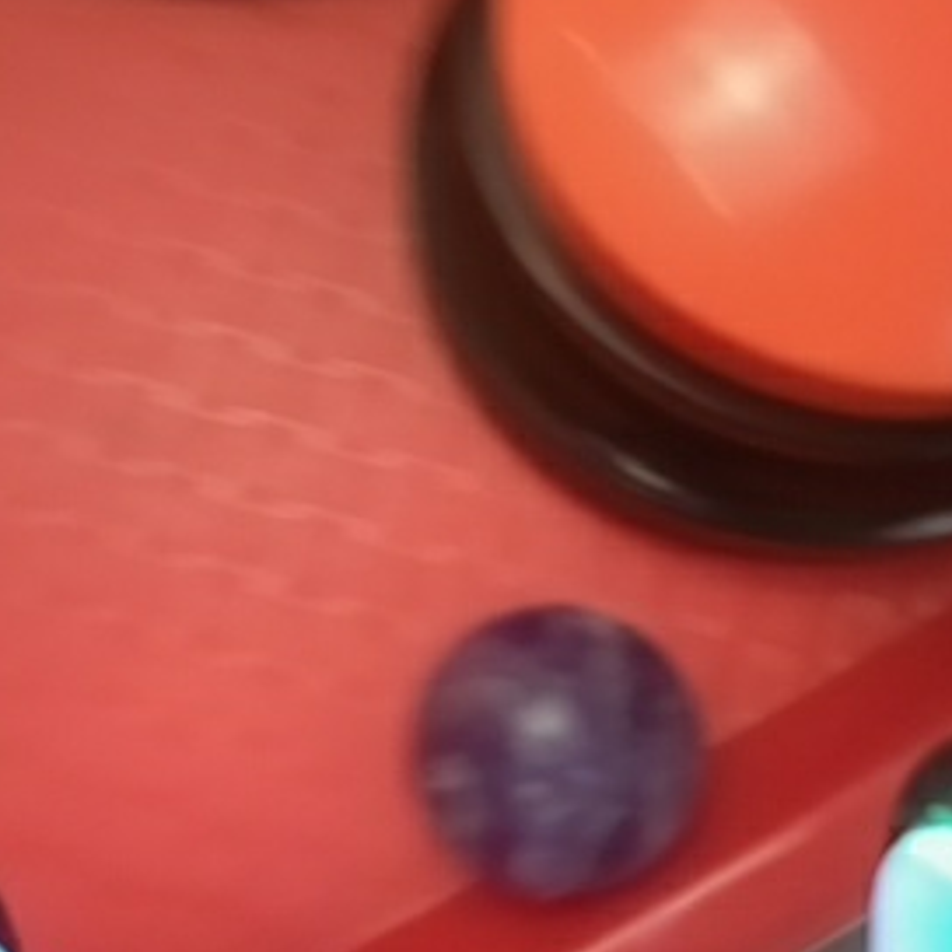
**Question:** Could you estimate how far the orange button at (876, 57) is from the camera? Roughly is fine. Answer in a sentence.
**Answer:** The depth is 10cm.

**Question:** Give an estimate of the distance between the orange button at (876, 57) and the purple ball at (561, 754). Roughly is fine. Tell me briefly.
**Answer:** Around 7cm, point to point.

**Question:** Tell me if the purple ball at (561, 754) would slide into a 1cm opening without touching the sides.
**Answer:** nope

